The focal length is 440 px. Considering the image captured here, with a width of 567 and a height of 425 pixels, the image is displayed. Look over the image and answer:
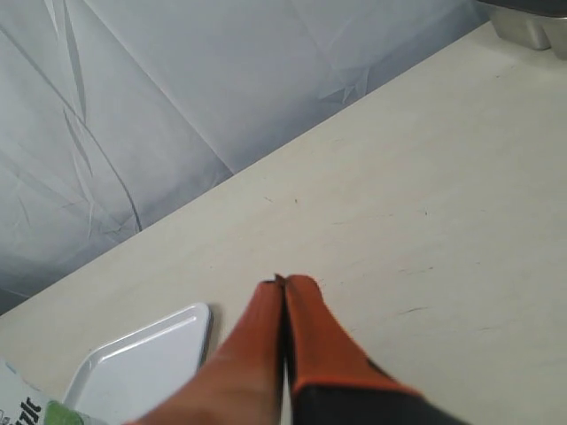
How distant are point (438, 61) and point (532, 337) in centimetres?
44.5

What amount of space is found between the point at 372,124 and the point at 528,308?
0.335m

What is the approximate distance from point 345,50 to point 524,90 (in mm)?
286

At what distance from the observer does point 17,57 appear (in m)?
0.617

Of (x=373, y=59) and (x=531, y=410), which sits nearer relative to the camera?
(x=531, y=410)

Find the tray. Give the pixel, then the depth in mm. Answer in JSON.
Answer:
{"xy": [146, 358], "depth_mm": 445}

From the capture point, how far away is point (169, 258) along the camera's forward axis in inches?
22.83

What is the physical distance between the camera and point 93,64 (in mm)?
635

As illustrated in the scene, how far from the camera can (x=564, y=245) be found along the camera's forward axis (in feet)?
0.994

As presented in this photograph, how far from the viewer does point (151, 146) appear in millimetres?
716

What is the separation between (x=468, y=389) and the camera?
10.42 inches

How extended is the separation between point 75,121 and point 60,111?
2.5 cm

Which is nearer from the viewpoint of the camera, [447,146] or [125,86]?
[447,146]

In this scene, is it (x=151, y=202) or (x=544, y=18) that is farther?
(x=151, y=202)

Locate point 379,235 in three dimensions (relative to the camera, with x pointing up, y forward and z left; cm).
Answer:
(-3.9, 40.5, -9.0)

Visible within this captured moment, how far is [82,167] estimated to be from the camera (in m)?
0.719

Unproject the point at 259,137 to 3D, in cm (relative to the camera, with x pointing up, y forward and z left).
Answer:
(9.4, 73.4, 3.9)

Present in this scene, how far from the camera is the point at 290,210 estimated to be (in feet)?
1.700
